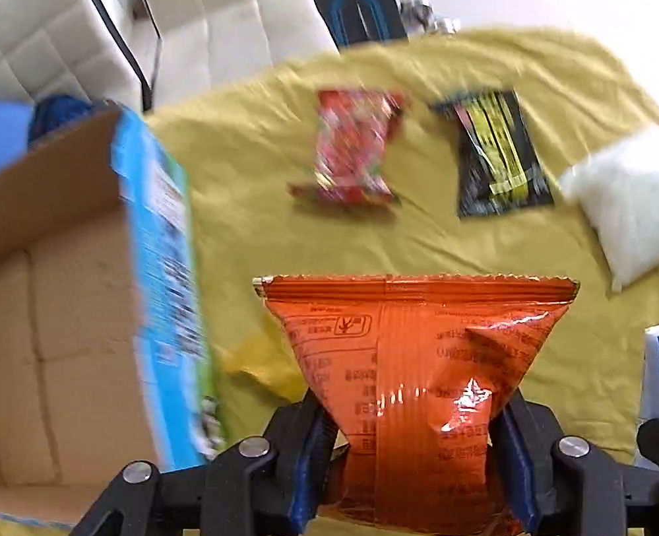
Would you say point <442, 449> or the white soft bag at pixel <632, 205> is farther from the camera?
the white soft bag at pixel <632, 205>
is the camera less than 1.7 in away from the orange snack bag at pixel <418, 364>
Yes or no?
no
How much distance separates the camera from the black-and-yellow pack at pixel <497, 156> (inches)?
~12.0 in
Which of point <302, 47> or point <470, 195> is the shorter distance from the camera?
point <470, 195>
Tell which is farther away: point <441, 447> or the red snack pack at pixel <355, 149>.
the red snack pack at pixel <355, 149>
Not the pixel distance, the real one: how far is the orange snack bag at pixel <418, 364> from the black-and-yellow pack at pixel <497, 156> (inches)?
~10.6 in
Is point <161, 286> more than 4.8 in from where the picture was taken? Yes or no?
yes
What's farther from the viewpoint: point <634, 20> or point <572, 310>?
point <634, 20>
